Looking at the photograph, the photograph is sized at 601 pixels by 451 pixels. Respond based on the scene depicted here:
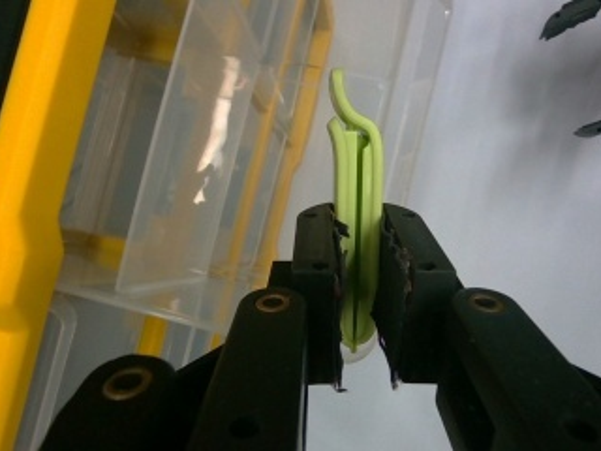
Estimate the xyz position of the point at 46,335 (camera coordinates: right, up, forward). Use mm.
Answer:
(-76, -33, 124)

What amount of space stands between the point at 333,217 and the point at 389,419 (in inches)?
13.81

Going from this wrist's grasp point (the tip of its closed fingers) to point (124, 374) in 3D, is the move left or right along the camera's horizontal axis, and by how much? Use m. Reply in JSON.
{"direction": "left", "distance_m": 0.040}

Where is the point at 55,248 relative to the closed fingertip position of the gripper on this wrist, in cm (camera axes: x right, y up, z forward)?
(-8.4, 0.0, 0.5)

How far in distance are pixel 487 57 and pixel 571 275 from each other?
227mm

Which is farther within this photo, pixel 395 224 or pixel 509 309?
pixel 395 224

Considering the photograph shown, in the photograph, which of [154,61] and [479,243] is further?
[479,243]

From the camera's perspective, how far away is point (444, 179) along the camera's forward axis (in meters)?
0.40

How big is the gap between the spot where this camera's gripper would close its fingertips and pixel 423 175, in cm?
31.1

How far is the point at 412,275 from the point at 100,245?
18.2cm

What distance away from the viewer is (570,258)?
37.1cm

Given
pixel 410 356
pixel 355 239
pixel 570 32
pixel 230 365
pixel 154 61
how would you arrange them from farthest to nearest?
pixel 570 32 → pixel 154 61 → pixel 355 239 → pixel 410 356 → pixel 230 365

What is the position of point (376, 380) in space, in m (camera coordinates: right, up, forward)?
(0.074, -0.150, 0.392)

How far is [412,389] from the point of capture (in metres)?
0.39

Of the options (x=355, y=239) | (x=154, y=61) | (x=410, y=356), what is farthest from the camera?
(x=154, y=61)

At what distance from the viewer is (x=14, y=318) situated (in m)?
0.11

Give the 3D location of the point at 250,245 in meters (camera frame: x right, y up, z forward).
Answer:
(-0.038, -0.015, 0.315)

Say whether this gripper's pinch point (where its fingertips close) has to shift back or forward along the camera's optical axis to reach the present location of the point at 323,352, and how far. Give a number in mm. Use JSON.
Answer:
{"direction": "back", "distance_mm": 33}

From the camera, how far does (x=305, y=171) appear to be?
16.40 inches

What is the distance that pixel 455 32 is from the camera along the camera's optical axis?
0.40m

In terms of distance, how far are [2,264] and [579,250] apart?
1.410 ft

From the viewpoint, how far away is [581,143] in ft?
1.23

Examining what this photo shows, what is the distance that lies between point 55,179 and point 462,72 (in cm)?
39.2

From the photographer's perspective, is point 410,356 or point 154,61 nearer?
point 410,356

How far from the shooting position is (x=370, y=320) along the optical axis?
101 mm

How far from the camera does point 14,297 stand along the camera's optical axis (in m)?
0.11
